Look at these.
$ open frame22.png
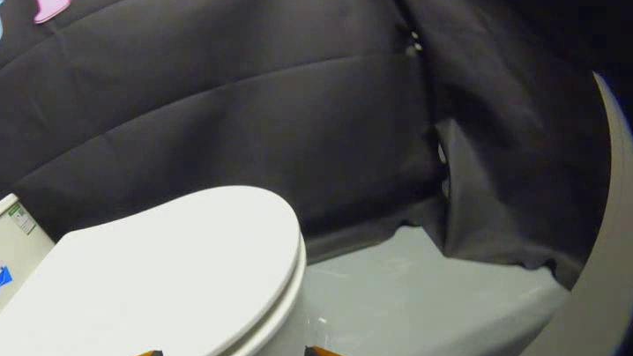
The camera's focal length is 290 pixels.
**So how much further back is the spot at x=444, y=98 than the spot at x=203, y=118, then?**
0.144 m

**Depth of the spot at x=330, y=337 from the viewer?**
0.585 m

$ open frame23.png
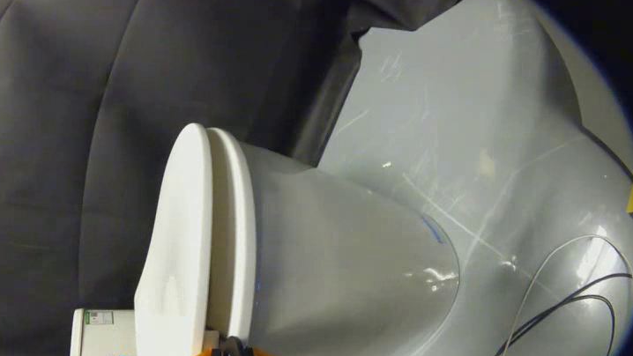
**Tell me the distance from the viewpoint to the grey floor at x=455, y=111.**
0.550 m

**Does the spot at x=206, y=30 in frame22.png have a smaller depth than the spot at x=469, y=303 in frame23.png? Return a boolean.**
false

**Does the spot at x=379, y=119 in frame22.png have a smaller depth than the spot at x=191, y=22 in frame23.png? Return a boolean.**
false

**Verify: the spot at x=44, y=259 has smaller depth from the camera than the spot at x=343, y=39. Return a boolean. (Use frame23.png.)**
true

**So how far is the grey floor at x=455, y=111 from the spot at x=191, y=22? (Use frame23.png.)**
0.614 m

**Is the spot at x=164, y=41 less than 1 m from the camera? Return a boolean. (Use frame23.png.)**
true

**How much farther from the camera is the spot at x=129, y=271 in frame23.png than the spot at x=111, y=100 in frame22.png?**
0.100 m

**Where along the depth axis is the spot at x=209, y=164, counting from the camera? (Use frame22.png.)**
0.684 m

